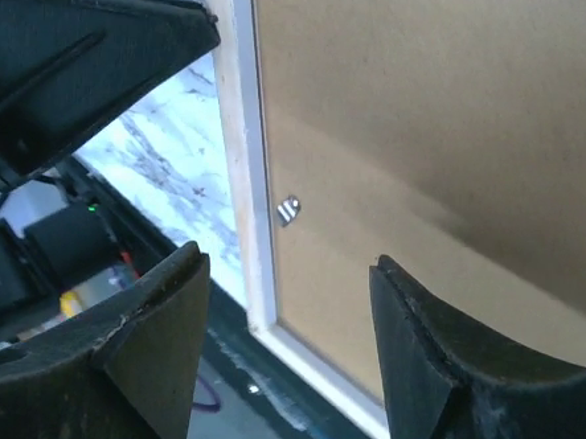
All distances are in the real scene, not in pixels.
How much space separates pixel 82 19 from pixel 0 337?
29.8 cm

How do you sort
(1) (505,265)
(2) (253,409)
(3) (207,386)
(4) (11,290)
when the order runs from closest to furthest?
(1) (505,265), (4) (11,290), (2) (253,409), (3) (207,386)

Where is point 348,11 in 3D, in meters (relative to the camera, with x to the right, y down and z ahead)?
(0.016, -0.059, 0.144)

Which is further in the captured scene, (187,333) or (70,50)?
(70,50)

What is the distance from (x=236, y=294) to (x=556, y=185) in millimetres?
237

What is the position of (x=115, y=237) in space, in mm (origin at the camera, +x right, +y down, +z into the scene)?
(-144, 14, 426)

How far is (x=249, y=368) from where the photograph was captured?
37.9 cm

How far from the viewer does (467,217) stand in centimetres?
15.0

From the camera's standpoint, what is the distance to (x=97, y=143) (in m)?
0.39

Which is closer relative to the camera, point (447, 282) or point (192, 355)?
point (192, 355)

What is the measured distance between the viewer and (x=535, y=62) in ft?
0.37

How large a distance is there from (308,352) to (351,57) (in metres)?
0.17

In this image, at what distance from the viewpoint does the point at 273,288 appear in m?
0.26

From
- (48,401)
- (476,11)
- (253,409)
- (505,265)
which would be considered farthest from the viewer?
(253,409)

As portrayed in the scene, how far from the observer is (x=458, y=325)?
0.298 ft

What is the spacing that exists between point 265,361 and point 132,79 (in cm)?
23.0

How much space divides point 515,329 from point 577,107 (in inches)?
2.95

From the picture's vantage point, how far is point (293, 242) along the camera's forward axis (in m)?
0.23

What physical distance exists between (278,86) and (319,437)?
0.817ft

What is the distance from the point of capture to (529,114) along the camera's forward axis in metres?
0.12

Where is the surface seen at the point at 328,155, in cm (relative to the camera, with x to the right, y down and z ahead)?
(1.3, -2.3, 18.2)

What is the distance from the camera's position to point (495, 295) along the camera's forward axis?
157 millimetres

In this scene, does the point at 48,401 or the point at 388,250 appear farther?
the point at 388,250
